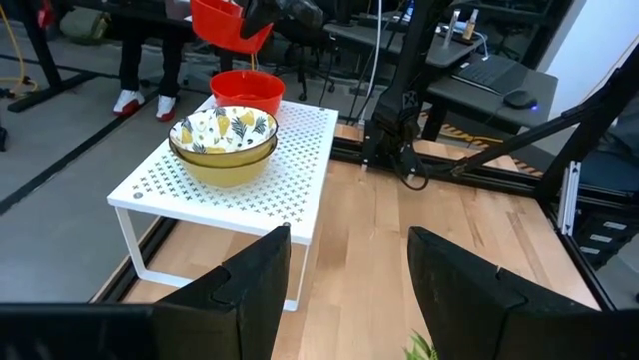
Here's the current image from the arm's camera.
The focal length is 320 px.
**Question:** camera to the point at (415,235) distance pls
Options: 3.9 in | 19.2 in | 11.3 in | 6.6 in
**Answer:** 3.9 in

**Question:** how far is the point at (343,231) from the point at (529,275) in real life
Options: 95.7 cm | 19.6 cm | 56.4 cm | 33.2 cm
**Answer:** 33.2 cm

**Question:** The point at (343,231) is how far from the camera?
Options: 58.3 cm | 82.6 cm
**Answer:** 58.3 cm

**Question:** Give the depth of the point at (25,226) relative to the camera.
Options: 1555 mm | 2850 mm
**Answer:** 1555 mm

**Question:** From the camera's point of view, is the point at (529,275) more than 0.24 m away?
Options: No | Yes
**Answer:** Yes

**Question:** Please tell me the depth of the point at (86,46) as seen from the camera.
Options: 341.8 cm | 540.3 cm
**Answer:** 341.8 cm

